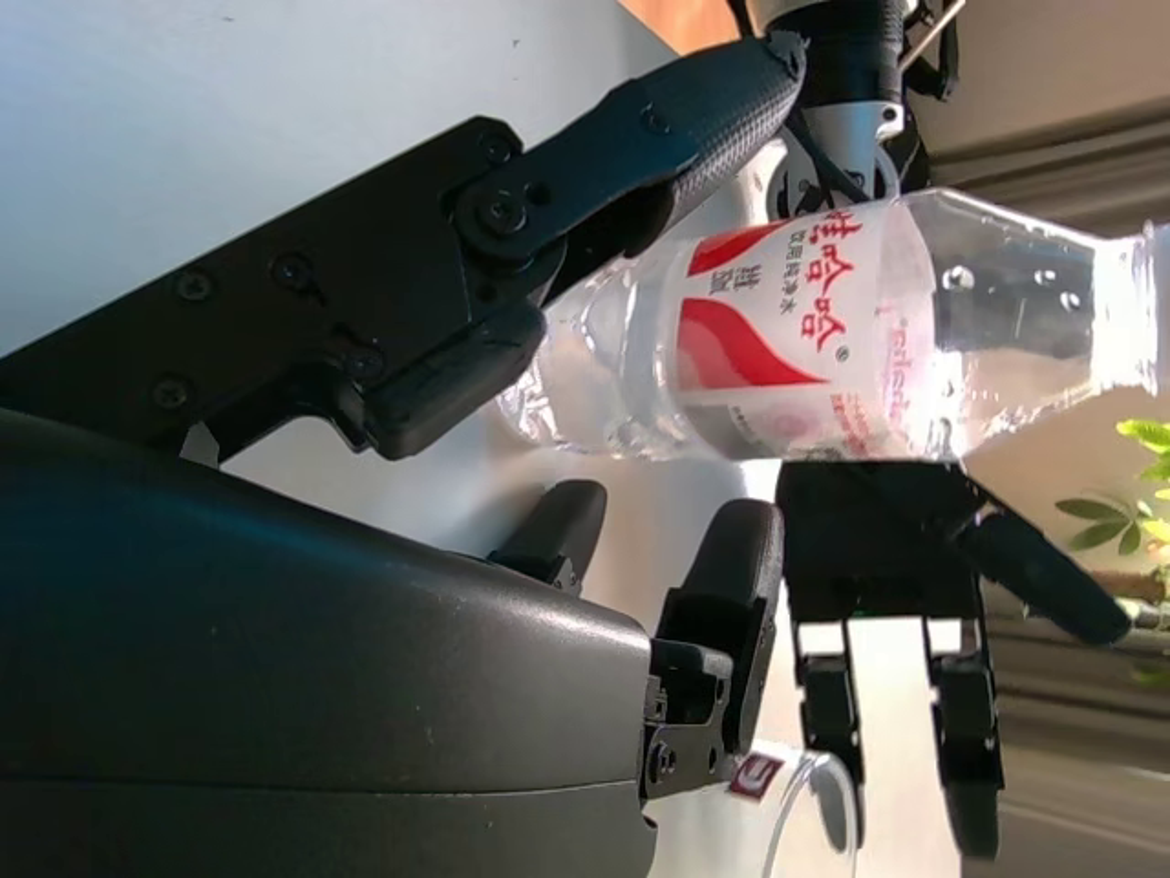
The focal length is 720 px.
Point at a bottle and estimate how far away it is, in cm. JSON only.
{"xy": [920, 324], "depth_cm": 13.7}
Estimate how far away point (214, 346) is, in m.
0.067
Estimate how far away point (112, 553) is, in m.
0.048
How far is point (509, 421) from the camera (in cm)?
20.3
